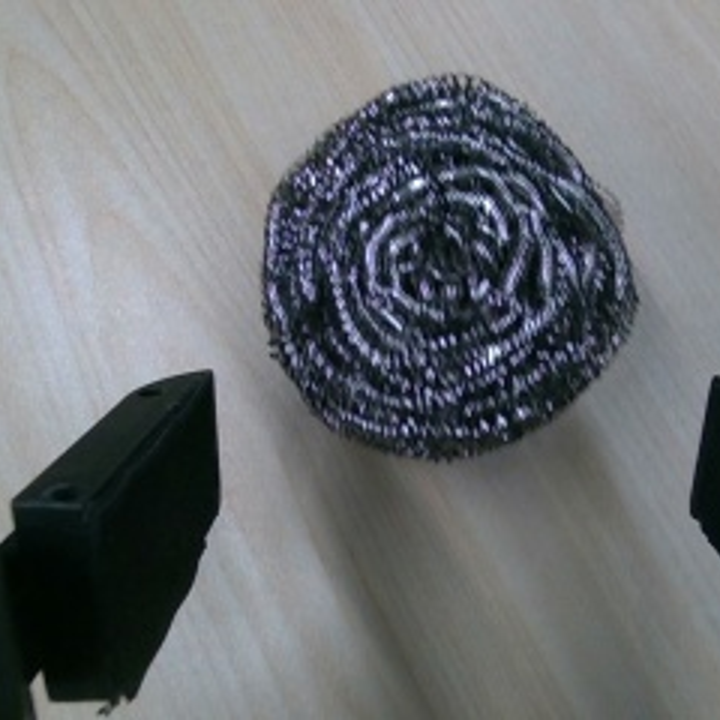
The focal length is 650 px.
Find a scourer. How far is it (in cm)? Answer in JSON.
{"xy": [448, 262], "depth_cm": 9.4}
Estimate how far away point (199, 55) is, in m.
0.143
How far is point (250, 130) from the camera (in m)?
0.140
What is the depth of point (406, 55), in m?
0.141
